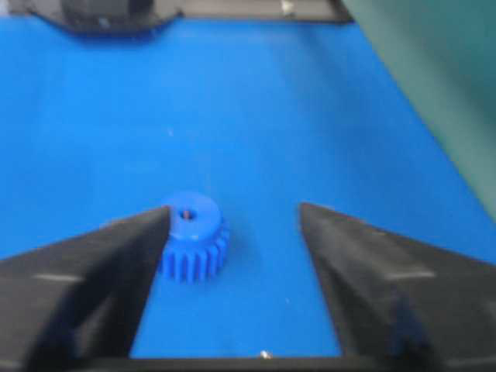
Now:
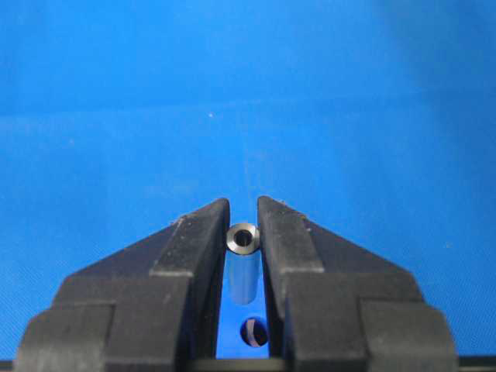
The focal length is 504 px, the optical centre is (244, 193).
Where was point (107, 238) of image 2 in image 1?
[100, 193]
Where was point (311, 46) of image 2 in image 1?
[241, 104]
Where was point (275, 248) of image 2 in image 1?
on the gripper
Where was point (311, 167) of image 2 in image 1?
[236, 164]
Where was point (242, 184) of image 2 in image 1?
[190, 171]
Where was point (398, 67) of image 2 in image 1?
[296, 117]
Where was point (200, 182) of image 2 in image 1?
[163, 168]
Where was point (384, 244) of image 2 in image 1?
[279, 204]
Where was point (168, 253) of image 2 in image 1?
on the gripper
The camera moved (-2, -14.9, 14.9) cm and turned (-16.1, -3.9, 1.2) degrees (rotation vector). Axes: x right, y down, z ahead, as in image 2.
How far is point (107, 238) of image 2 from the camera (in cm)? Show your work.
Match in image 1: (100, 193)
Lens distortion: small
Corrected for the turn = (100, 193) rotated by (16.1, 3.9, -1.2) degrees = (130, 52)
Parallax in y = 52 - 238 = -186 px
Pixels from centre = 52 - 193 = -141 px
Depth = (focal length * move down - pixels from centre * move ahead) / parallax = (504 * (-14.9) - (-141) * 14.9) / (-186) = (-7509.6 - (-2100.9)) / (-186) = -5408.7 / (-186) = 29.1 cm
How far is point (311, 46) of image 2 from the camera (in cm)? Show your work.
Match in image 1: (241, 104)
Lens distortion: small
Corrected for the turn = (241, 104) rotated by (16.1, 3.9, -1.2) degrees = (273, -55)
Parallax in y = -55 - 46 = -101 px
Pixels from centre = -55 - 193 = -248 px
Depth = (focal length * move down - pixels from centre * move ahead) / parallax = (504 * (-14.9) - (-248) * 14.9) / (-101) = (-7509.6 - (-3695.2)) / (-101) = -3814.4 / (-101) = 37.8 cm
